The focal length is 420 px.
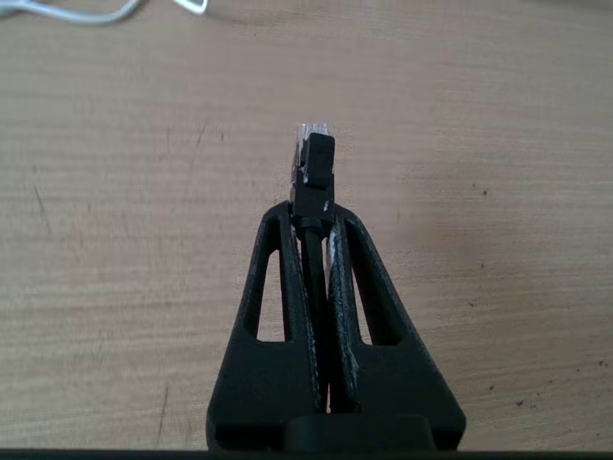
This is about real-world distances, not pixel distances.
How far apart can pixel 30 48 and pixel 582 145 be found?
0.276 m

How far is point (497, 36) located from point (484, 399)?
21.5 cm

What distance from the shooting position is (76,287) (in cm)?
13.2

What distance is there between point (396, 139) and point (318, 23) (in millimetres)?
82

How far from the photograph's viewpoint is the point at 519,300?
177mm

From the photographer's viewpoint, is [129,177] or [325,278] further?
[129,177]

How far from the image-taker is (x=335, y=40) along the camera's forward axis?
0.223 metres

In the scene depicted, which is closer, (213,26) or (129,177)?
(129,177)

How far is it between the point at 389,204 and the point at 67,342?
13.4cm

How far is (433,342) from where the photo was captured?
159 millimetres

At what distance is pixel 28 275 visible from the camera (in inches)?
5.11

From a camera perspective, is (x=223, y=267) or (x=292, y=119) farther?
(x=292, y=119)

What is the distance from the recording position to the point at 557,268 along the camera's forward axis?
19.0 centimetres

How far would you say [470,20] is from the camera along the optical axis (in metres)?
0.263

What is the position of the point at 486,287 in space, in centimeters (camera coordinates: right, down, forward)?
(7.3, 2.4, 17.6)

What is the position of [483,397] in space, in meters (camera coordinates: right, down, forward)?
(0.064, 0.061, 0.154)

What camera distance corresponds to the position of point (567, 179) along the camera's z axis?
21.7 cm
